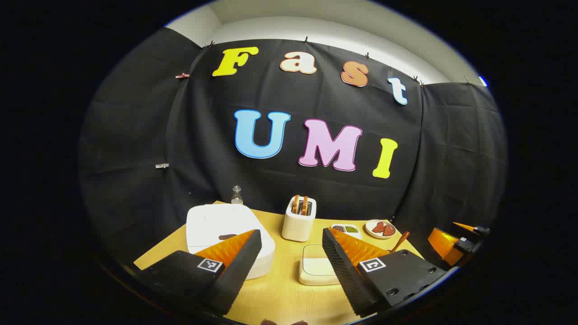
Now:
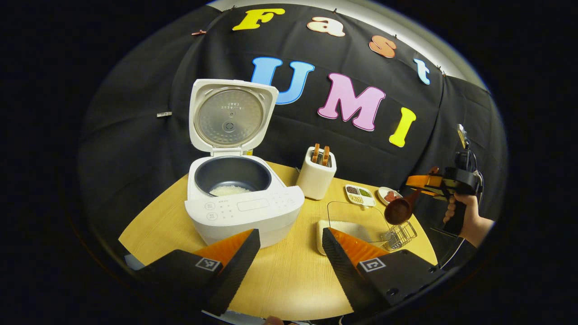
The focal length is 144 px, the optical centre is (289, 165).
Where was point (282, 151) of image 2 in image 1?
[268, 200]
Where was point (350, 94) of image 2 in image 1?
[327, 138]
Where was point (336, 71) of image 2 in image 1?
[311, 116]
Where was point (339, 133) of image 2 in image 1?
[321, 178]
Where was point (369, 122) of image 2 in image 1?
[349, 162]
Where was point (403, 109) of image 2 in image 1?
[382, 140]
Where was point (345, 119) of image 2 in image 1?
[325, 164]
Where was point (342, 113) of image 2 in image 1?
[321, 159]
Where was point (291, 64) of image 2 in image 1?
[269, 115]
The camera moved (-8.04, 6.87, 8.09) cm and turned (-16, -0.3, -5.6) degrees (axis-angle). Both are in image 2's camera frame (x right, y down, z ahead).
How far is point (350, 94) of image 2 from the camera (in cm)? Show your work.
In image 1: (327, 138)
Lens distortion: too large to triangulate
Estimated depth ~ 62.6 cm
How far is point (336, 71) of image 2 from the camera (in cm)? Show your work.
In image 1: (311, 116)
Lens distortion: too large to triangulate
Estimated depth ~ 57.0 cm
